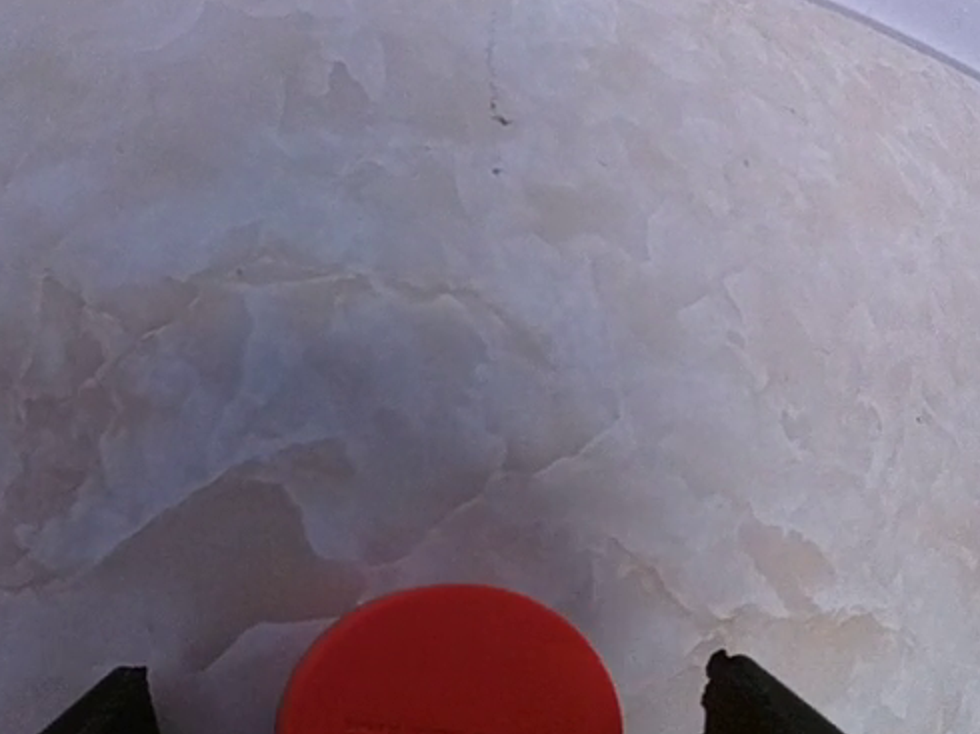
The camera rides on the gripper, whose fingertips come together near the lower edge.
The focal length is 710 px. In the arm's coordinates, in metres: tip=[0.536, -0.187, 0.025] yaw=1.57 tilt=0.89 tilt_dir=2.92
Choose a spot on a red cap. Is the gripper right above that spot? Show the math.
Red cap: at (453, 711)
Spot straight below the gripper: (430, 706)
Gap right in the image ≈ 0.002 m
Gap up in the image ≈ -0.001 m
Image right, in the arm's axes = (cos(yaw), sin(yaw)) = (cos(1.57), sin(1.57)) = (0.001, 1.000)
Image up, in the arm's axes = (-sin(yaw), cos(yaw)) = (-1.000, 0.001)
Move = gap right * image right + gap up * image up = 0.002 * (0.001, 1.000) + (-0.001) * (-1.000, 0.001) = (0.001, 0.002) m
New position = tip + move = (0.536, -0.187) + (0.001, 0.002) = (0.537, -0.185) m
Distance to move = sqrt(0.001^2 + 0.002^2) = 0.002 m
Lined up (within 0.02 m)? 0.002 < 0.02, so yes
